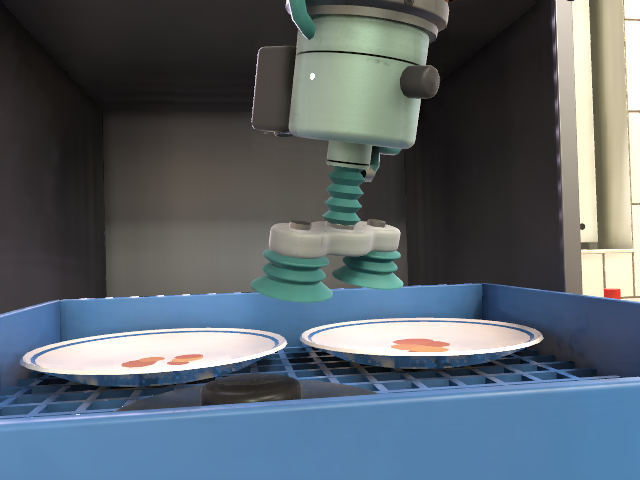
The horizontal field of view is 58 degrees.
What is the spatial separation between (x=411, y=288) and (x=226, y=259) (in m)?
0.49

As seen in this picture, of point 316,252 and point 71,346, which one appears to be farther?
point 71,346

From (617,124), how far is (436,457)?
1.31 meters

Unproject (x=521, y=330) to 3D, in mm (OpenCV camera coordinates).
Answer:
(194, 87, 558)

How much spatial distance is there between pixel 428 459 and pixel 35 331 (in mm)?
468

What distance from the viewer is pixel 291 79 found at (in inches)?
9.53

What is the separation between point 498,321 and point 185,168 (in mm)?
649

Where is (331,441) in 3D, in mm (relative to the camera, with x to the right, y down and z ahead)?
(3, 59, 169)

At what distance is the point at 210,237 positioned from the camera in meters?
1.06

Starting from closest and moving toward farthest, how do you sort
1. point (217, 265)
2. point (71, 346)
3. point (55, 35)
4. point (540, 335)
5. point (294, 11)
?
1. point (294, 11)
2. point (540, 335)
3. point (71, 346)
4. point (55, 35)
5. point (217, 265)

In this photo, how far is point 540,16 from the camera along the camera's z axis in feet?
2.04

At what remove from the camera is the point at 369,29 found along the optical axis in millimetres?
206

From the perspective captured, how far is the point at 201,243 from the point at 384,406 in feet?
3.03

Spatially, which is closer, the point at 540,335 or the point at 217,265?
the point at 540,335

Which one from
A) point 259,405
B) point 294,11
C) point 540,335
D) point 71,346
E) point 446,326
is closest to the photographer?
point 259,405

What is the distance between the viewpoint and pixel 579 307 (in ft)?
1.61

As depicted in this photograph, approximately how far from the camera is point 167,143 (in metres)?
1.06

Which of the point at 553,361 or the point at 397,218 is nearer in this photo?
the point at 553,361

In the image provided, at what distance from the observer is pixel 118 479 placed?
160 mm

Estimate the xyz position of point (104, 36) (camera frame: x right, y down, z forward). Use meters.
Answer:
(-0.255, -0.241, 0.688)

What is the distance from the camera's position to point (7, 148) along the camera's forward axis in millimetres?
598

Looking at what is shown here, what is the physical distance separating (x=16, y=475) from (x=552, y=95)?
0.59m

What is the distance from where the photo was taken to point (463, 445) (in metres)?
0.17
